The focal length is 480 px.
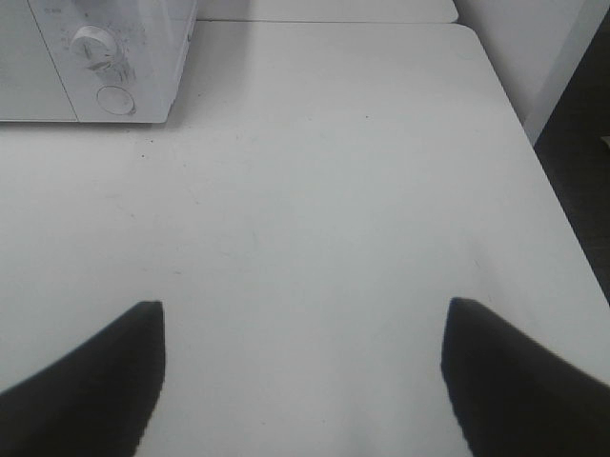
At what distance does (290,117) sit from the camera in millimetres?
551

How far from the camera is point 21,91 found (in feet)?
1.580

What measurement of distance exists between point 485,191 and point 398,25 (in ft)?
1.081

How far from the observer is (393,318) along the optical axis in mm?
388

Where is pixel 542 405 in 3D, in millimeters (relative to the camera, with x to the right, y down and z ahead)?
(39, 32, 78)

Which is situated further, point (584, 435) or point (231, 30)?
point (231, 30)

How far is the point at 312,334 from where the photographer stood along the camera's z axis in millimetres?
377

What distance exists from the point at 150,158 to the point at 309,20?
0.338 m

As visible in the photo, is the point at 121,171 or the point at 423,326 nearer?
the point at 423,326

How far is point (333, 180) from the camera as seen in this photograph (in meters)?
0.488

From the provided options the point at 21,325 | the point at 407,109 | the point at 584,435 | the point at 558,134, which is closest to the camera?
the point at 584,435

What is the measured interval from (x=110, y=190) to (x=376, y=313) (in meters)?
0.283

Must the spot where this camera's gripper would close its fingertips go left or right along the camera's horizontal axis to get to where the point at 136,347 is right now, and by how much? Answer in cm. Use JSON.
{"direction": "left", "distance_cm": 3.5}

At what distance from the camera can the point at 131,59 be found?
0.453m

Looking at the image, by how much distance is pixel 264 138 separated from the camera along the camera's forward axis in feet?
1.728

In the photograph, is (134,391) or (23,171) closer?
(134,391)

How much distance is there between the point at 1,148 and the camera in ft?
1.659

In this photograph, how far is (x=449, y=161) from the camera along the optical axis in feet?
1.675

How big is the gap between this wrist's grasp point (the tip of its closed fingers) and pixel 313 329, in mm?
268

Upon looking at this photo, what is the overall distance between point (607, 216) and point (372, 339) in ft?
4.560

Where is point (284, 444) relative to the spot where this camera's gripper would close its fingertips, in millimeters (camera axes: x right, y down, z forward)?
(-14, 128, 206)

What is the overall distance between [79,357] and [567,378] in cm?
8.6

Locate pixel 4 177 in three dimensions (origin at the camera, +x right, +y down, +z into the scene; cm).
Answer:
(-29.9, -3.2, 47.9)

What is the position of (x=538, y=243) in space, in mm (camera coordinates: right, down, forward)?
(216, 31, 443)

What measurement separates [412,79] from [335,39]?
12.9 centimetres

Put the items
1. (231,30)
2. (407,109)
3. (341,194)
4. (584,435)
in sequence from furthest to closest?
(231,30) → (407,109) → (341,194) → (584,435)

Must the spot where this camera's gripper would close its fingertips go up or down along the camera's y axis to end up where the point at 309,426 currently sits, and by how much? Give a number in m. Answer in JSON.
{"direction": "down", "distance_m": 0.119}
